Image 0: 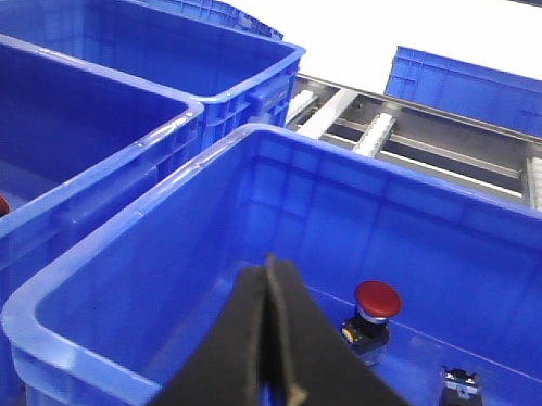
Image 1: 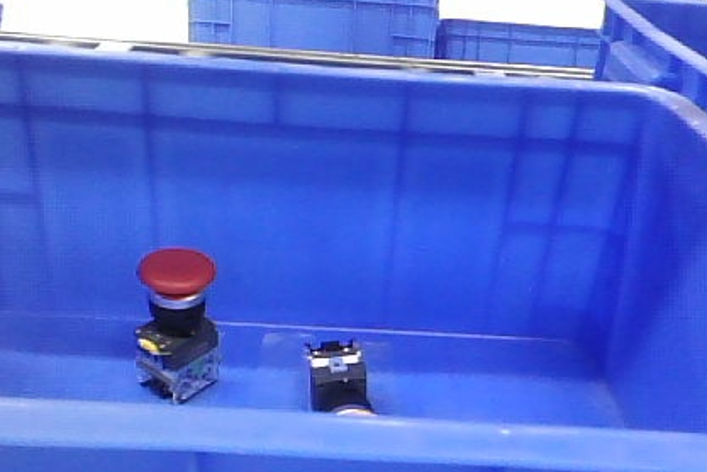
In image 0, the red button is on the right.
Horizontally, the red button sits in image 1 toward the left.
